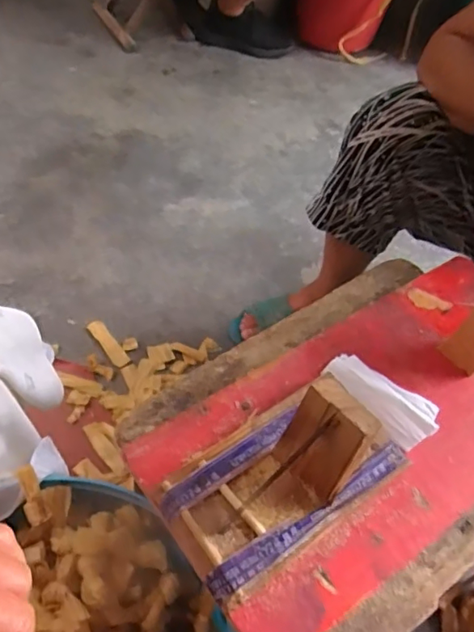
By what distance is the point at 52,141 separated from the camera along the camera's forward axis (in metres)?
1.27

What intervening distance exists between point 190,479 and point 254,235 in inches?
34.22

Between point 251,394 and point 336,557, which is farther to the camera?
point 251,394

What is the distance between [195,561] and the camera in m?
0.33

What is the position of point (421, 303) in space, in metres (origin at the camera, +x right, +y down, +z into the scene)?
(0.163, -0.010, 0.507)

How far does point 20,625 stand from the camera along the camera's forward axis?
218 millimetres

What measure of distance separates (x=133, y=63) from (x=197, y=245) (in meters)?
0.74

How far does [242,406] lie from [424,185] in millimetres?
491

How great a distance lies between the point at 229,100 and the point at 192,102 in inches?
4.14

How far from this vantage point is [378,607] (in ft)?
1.15

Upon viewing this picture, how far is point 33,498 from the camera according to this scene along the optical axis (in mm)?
412

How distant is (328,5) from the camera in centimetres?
162.0

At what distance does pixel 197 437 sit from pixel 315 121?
1208 millimetres

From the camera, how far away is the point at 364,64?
5.726ft

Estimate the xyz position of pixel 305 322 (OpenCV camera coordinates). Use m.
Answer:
(0.059, 0.007, 0.492)

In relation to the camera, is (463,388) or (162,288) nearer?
(463,388)

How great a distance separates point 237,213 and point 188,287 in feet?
0.81

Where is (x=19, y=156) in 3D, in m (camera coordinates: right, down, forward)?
(-0.490, -0.357, 1.216)

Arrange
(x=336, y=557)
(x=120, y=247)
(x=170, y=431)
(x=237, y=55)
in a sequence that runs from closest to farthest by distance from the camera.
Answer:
(x=336, y=557), (x=170, y=431), (x=120, y=247), (x=237, y=55)

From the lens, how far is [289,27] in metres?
1.71

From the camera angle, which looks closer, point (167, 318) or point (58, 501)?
point (58, 501)

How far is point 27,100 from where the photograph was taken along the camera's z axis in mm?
1351

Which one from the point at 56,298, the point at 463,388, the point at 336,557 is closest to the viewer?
the point at 336,557
